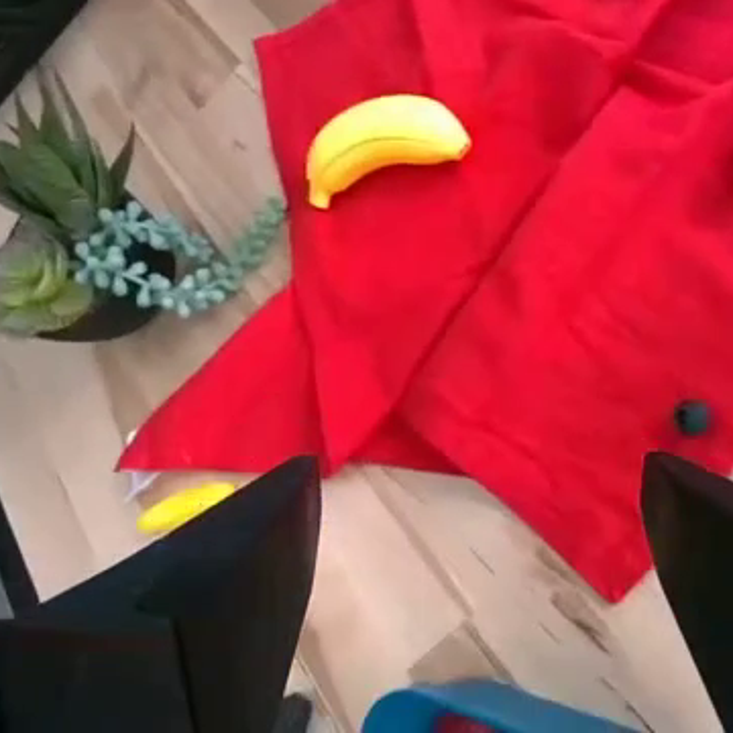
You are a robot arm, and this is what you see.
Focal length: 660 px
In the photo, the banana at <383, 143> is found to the left of the gripper.
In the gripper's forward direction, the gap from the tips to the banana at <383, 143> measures 26.4 cm.
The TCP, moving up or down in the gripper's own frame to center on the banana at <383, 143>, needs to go 4.4 cm up.
